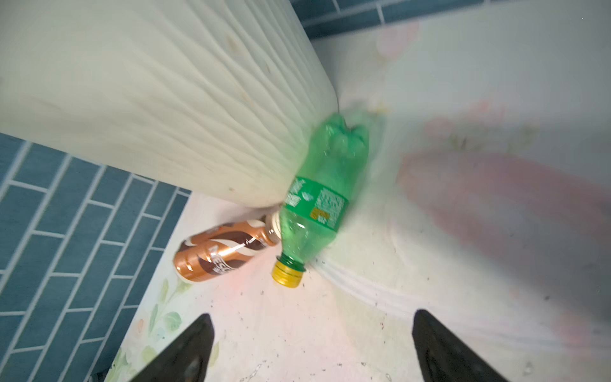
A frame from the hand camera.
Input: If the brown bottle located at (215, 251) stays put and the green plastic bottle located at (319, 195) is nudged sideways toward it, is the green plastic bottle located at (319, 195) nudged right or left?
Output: Left
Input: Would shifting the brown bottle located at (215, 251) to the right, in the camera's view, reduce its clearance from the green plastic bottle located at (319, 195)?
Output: Yes
